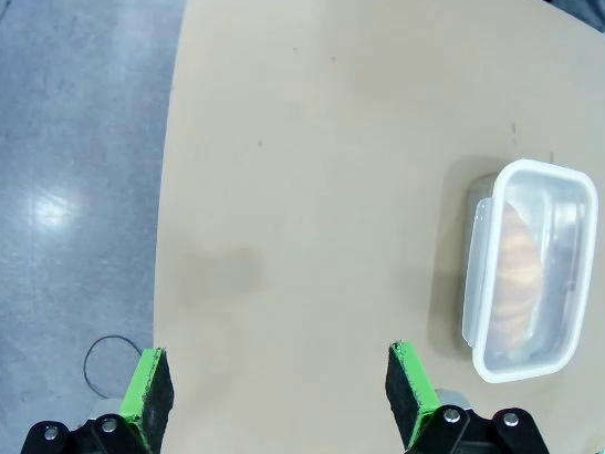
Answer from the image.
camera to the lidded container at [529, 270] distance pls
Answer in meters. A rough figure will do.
I'd say 0.36 m.
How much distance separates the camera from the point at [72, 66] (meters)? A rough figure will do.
The depth is 1.08 m.
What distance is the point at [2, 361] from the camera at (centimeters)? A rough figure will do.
112 cm.
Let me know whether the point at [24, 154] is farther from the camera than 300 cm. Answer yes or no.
No
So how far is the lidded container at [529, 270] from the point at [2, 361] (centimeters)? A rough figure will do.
Estimated: 159 cm.
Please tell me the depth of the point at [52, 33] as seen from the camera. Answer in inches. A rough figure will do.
42 in, roughly.
